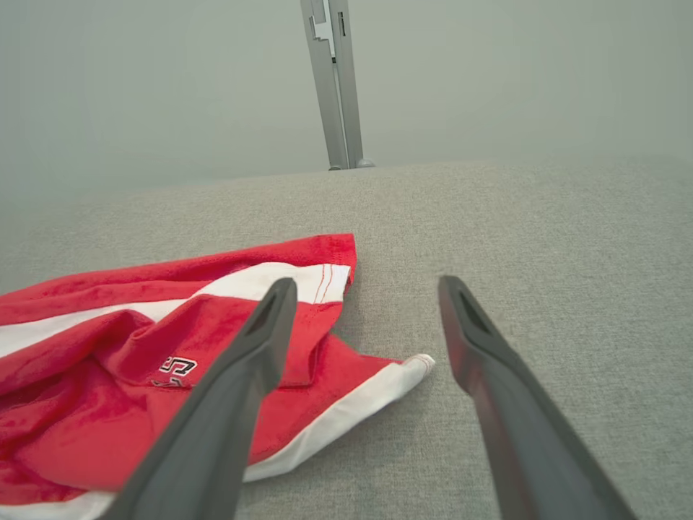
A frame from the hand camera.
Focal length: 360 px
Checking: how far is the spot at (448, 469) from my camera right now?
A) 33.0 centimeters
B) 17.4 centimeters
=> B)
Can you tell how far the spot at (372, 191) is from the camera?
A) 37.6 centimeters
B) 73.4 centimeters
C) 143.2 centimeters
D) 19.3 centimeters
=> A)
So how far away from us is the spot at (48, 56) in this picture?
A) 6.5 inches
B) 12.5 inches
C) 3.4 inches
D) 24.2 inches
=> D)
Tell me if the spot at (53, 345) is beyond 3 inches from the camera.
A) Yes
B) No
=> A)
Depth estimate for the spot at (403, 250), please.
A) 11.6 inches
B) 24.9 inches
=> A)
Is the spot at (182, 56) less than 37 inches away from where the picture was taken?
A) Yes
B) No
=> A)
